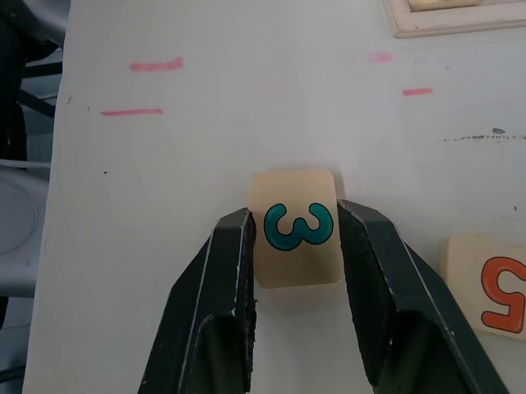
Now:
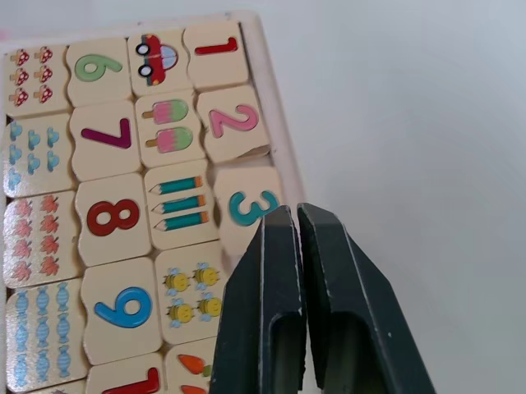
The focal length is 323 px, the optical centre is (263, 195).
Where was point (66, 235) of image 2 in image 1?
out of view
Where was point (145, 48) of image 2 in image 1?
out of view
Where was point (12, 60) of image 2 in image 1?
out of view
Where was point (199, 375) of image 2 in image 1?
out of view
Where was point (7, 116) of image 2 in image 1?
out of view
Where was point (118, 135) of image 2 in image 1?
out of view
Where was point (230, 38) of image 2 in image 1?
out of view
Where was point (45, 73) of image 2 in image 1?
out of view
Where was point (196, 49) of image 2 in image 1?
out of view
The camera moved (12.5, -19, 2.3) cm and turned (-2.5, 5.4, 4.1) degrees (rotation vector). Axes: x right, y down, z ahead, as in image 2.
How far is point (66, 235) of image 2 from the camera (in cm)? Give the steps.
Same point in image 1: out of view, so can't triangulate
Depth ~ 12.9 cm
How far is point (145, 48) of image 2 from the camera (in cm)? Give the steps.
Same point in image 1: out of view, so can't triangulate
Depth ~ 15.4 cm
